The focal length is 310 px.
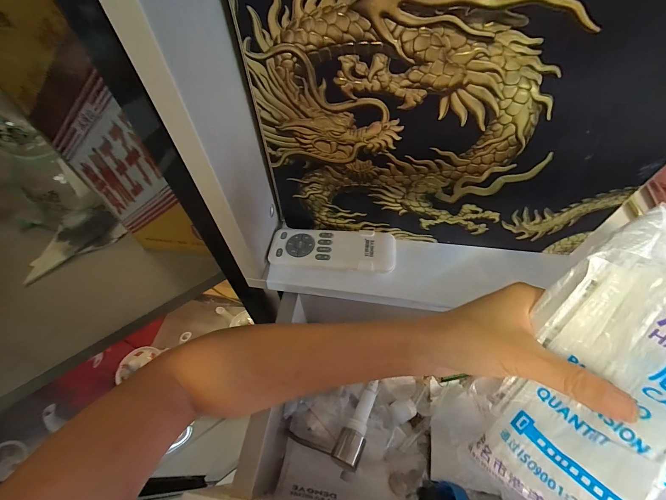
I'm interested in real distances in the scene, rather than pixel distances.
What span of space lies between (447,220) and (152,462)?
1.008 feet

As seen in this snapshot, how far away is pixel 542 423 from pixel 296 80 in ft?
0.897

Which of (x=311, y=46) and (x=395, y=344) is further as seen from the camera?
(x=395, y=344)

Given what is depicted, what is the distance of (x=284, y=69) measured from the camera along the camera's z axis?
206mm

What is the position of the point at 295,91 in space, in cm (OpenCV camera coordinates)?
(-2.7, -11.1, 21.5)

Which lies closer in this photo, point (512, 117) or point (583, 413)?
point (583, 413)

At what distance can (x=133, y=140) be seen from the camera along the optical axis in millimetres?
209

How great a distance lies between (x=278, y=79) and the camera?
211 millimetres

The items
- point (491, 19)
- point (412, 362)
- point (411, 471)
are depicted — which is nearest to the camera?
point (491, 19)

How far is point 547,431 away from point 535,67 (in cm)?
22.1

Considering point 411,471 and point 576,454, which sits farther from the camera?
point 411,471

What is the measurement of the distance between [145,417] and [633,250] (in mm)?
323

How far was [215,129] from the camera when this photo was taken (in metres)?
0.189

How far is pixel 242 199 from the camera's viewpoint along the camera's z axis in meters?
0.250

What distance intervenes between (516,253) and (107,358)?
0.659 meters

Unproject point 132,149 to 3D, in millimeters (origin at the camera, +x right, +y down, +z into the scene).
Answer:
(-143, -72, 220)

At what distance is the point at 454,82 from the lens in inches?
7.72

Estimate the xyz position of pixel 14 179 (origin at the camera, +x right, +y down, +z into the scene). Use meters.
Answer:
(-0.346, -0.077, 0.335)

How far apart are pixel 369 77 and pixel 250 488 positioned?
0.320 meters

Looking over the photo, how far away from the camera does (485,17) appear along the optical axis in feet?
0.550

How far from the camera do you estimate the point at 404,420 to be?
34.1 centimetres

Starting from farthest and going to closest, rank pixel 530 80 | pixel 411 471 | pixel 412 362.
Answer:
pixel 411 471 > pixel 412 362 > pixel 530 80

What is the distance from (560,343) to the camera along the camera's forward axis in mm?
199
